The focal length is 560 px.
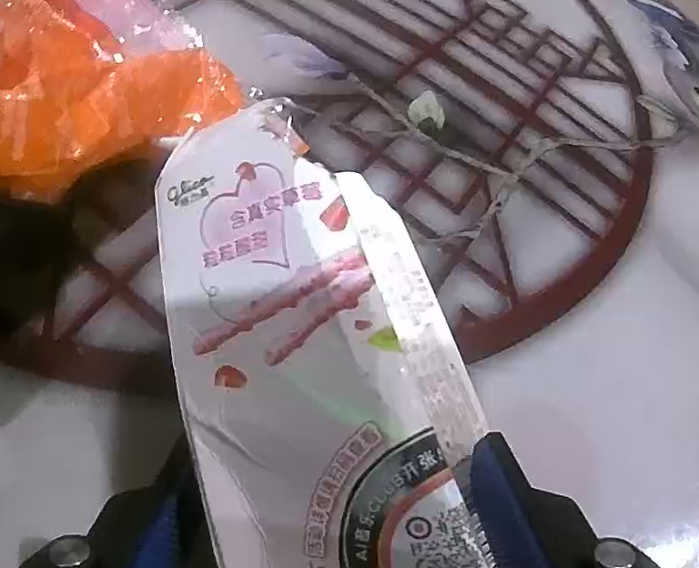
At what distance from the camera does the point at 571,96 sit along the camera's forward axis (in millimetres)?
236

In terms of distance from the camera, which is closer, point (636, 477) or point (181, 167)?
point (181, 167)

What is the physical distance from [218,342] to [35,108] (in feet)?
0.217

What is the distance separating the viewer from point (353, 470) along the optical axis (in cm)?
8.3

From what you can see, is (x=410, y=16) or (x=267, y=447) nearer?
(x=267, y=447)

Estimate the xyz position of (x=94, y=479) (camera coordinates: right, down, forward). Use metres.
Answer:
(-0.059, 0.045, 0.114)

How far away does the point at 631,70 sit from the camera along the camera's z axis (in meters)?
0.270

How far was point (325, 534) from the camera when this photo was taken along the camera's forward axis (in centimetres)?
8.1

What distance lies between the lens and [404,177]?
0.596ft

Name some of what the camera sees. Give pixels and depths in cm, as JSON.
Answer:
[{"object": "orange wrapper", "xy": [86, 105], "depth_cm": 11.2}, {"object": "pink carton", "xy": [322, 423], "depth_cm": 8.4}]

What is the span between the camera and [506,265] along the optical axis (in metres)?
0.175

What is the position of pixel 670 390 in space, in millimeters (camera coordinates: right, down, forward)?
(111, 36, 169)

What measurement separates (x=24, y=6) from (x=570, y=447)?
0.190 metres

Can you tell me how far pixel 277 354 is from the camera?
0.086 m

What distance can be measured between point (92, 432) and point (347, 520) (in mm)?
72

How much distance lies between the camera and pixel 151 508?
0.086 meters

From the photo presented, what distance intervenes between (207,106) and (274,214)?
0.073 m

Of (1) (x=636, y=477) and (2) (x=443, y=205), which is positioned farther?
(2) (x=443, y=205)
